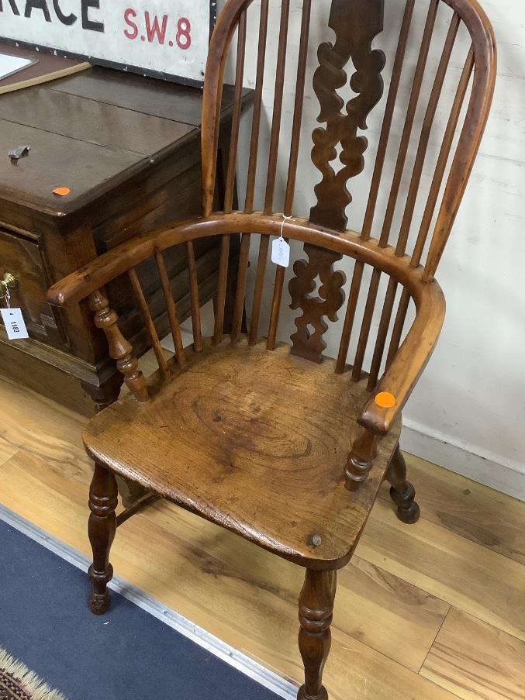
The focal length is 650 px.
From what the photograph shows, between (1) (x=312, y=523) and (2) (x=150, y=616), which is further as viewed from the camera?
(2) (x=150, y=616)

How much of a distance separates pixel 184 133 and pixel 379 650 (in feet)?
3.27

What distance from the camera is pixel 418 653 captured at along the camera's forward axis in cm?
120

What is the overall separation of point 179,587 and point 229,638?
0.48ft

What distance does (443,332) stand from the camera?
132 centimetres

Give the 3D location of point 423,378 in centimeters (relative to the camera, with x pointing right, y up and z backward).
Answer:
(35, -6, -141)

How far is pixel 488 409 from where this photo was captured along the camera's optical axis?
1.36m

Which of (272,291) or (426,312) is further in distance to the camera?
(272,291)

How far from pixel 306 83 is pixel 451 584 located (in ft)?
3.31

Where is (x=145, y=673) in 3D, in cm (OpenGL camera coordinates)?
(-21, -59, -119)

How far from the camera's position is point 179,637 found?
4.04 feet

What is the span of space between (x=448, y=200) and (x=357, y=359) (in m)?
0.33

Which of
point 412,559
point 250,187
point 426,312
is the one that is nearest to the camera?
point 426,312

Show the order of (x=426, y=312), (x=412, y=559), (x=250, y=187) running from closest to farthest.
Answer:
(x=426, y=312) < (x=250, y=187) < (x=412, y=559)

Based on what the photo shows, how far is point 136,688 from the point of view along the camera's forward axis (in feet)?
3.83

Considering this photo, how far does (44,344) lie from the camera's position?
3.86ft

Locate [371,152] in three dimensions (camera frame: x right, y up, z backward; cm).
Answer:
(20, 36, -117)

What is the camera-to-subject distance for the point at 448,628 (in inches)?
48.4

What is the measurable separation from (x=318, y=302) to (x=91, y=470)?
0.72m

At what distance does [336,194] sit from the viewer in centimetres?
105

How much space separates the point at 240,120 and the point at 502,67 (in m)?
0.51

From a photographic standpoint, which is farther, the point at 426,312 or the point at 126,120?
the point at 126,120

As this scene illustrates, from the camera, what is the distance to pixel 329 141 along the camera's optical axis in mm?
1019
